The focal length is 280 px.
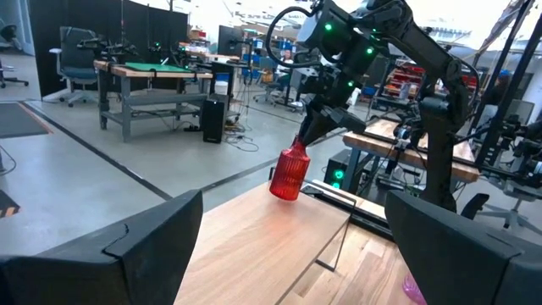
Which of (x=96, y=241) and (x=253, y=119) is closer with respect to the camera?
(x=96, y=241)

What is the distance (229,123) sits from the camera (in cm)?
422.7

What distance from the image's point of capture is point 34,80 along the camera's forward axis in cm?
494.1

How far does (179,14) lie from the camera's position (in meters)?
4.537

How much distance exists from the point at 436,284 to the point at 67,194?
8.660 ft

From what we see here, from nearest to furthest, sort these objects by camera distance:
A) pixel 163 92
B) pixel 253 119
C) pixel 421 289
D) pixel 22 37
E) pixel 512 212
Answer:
pixel 421 289 < pixel 512 212 < pixel 163 92 < pixel 253 119 < pixel 22 37

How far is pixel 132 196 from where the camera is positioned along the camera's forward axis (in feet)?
7.280

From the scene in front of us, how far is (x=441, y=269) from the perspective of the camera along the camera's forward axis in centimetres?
7.7

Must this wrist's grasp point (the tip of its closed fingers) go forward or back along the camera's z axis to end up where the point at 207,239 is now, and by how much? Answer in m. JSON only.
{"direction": "forward", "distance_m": 0.307}

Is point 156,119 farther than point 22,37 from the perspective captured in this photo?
No

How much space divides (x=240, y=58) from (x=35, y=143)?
322.8cm

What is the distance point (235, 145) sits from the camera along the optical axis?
376.4cm

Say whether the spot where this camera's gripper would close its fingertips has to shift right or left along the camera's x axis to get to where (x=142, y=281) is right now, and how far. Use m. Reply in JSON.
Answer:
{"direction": "left", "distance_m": 0.042}

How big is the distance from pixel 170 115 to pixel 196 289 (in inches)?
151.86

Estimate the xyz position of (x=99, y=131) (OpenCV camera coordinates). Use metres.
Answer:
(-2.191, -0.292, 3.441)

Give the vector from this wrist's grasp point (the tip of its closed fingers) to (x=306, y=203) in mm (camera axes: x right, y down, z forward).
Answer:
(61, 82, 457)

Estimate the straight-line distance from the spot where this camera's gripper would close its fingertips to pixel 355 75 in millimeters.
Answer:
395

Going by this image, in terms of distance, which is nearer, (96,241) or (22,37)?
(96,241)

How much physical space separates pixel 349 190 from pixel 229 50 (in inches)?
139.98

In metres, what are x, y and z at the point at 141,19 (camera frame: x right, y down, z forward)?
(-2.057, -2.106, 4.242)

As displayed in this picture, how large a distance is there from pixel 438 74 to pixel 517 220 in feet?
9.295

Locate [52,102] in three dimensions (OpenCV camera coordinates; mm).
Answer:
(-3472, -819, 4281)

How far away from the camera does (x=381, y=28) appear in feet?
1.374

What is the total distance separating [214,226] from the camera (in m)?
0.448

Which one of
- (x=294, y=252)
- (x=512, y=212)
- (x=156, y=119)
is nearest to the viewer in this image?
(x=294, y=252)

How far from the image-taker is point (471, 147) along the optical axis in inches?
70.98

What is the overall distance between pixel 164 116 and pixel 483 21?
4.895m
